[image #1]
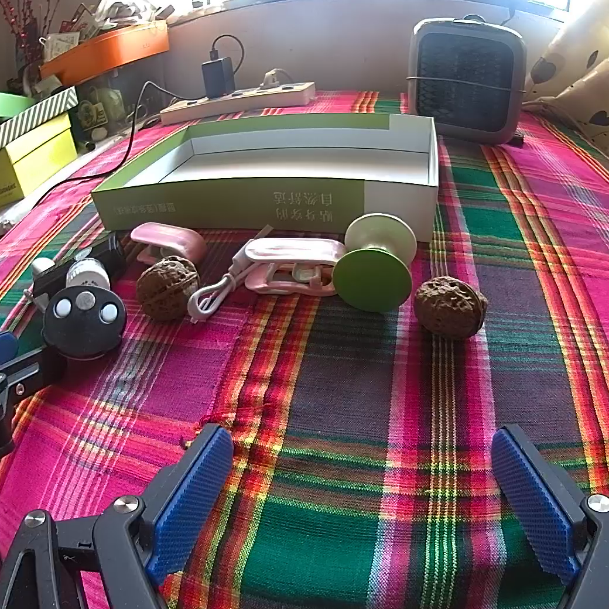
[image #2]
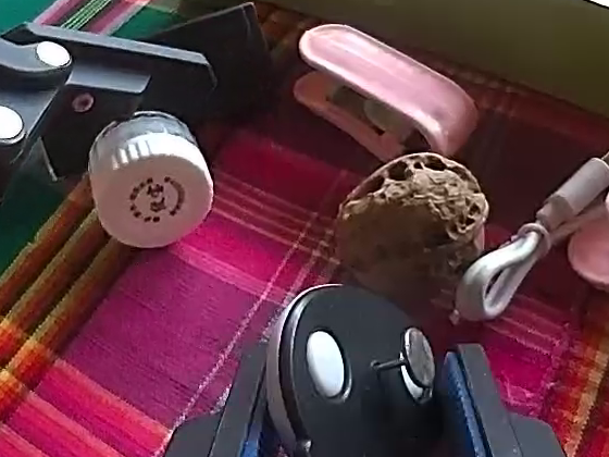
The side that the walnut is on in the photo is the right.
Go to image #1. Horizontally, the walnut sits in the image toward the right.
